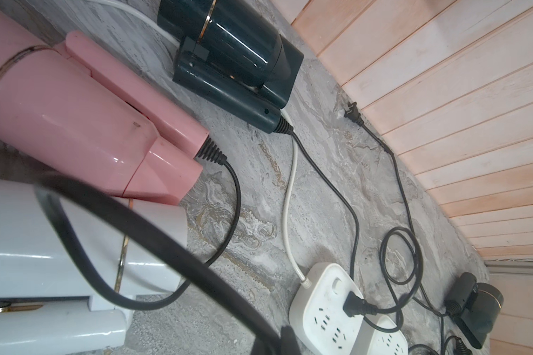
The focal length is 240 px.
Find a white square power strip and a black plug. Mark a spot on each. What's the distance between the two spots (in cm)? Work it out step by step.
White square power strip: at (326, 330), depth ≈ 28.1 cm
Black plug: at (352, 114), depth ≈ 40.0 cm
Difference across the image ≈ 29.2 cm
Depth difference = 40.0 − 28.1 = 11.9 cm
Total distance = √(difference across the image² + depth difference²) = √(29.2² + 11.9²) = 31.5 cm
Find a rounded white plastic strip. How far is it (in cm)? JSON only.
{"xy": [305, 283], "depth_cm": 28.6}
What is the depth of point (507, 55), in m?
0.335
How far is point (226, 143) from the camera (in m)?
0.273
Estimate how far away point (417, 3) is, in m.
0.322
